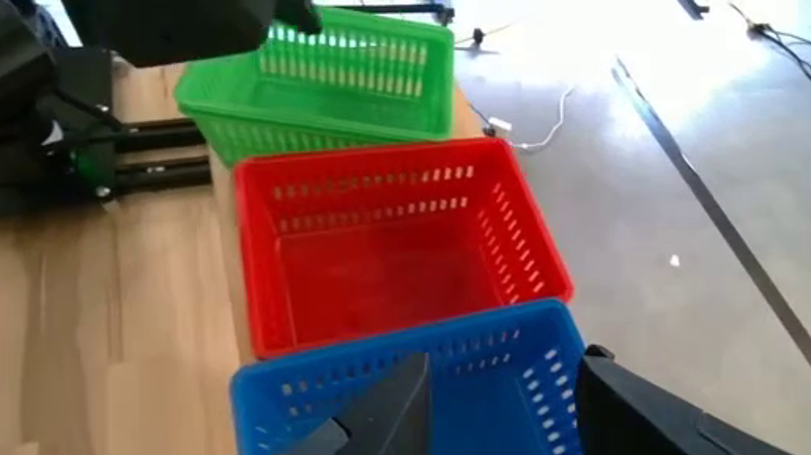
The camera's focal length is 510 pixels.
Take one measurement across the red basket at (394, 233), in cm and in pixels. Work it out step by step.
True size ≈ 15.7 cm
Edges: (244, 261), (536, 204)
Size in the image = √((536 − 244)² + (261 − 204)²) = 298 px
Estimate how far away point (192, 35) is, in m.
0.21
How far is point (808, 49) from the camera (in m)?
2.79
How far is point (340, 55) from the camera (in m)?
0.42
